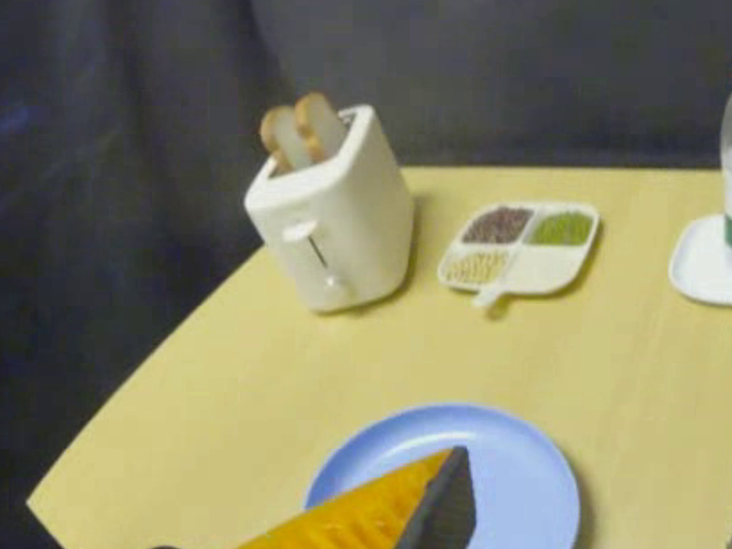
shallower of the cream toaster at column 331, row 228 and the table at column 700, row 367	The table
larger camera distance the white divided tray at column 521, row 249 or the blue plate at column 521, row 492	The white divided tray
pixel column 702, row 251 distance to camera	49.3 cm
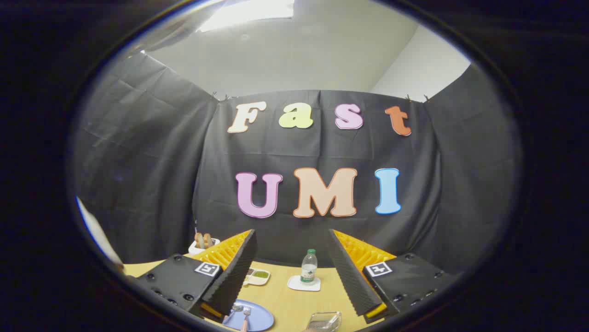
shallower of pixel column 284, row 68 and pixel column 251, row 215	Pixel column 251, row 215
larger camera distance pixel column 393, row 80 or pixel column 216, row 224	Pixel column 393, row 80
pixel column 411, row 98 distance to camera	79.2 cm
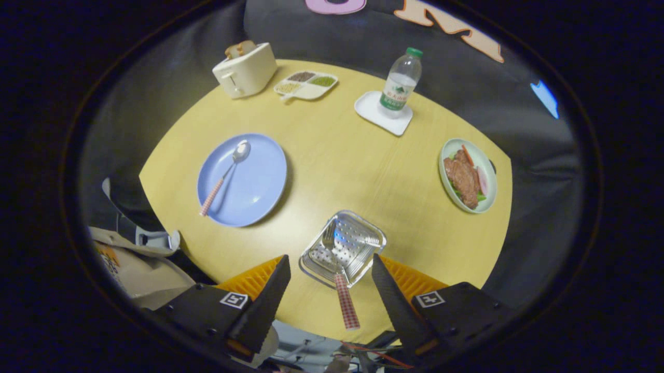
shallower of the divided snack tray at column 305, row 85 and pixel column 455, row 213	Pixel column 455, row 213
larger camera distance the white coaster at column 373, row 111 or the blue plate at column 254, row 192	The white coaster
the spoon at column 240, row 151 distance to camera	31.5 cm
